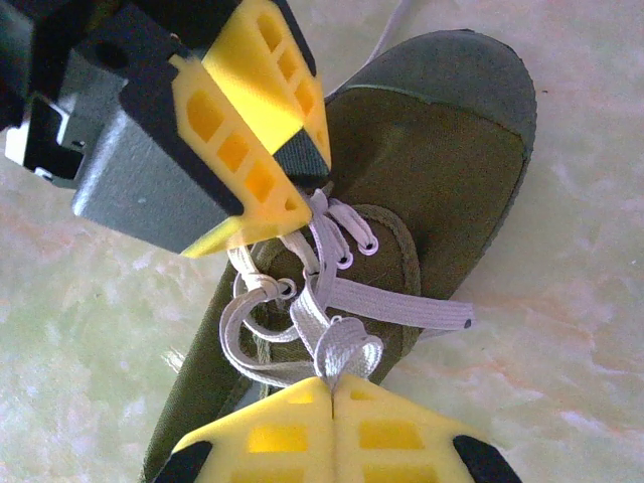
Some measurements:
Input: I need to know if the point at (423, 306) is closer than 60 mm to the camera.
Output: no
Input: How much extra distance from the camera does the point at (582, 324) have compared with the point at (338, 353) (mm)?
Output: about 82 mm
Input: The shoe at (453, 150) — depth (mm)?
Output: about 155 mm
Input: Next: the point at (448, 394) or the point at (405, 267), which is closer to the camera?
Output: the point at (405, 267)
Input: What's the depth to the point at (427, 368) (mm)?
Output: about 184 mm
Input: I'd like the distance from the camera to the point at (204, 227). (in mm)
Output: about 104 mm
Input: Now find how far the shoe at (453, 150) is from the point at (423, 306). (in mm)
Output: about 63 mm
